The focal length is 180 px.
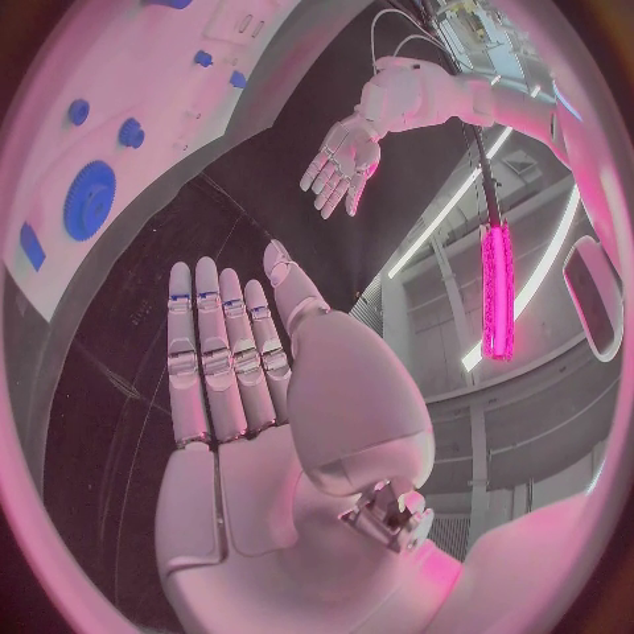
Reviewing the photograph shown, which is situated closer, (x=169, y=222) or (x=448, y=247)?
(x=169, y=222)

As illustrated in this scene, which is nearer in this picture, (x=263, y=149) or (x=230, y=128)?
(x=230, y=128)

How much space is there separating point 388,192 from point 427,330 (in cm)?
225.7

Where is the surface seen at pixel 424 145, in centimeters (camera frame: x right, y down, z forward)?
(77.4, -93.2, 84.6)

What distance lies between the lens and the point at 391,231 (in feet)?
3.932

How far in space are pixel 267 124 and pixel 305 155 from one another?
31.7 cm

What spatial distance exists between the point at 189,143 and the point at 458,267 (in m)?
3.356

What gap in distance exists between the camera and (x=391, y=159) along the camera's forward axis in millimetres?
894

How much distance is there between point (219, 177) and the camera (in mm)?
727

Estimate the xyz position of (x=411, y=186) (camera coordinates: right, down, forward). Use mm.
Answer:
(713, -739, 1015)

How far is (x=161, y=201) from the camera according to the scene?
0.728 feet

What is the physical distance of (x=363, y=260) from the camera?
1291 mm

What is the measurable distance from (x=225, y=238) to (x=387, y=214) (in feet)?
3.464

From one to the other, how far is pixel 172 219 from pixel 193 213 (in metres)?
0.105

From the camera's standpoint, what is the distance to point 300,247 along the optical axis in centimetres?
107.1

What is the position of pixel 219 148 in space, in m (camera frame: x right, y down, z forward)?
(-0.217, -0.322, 0.319)

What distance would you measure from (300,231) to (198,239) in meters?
0.571

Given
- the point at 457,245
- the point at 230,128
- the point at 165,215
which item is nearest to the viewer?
the point at 230,128

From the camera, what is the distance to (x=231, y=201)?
2.626 feet

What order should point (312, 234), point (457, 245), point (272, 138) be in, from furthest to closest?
point (457, 245)
point (312, 234)
point (272, 138)

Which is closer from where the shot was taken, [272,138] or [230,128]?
[230,128]

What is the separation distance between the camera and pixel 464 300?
215.0cm

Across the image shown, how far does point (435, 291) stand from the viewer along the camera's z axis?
2471 mm
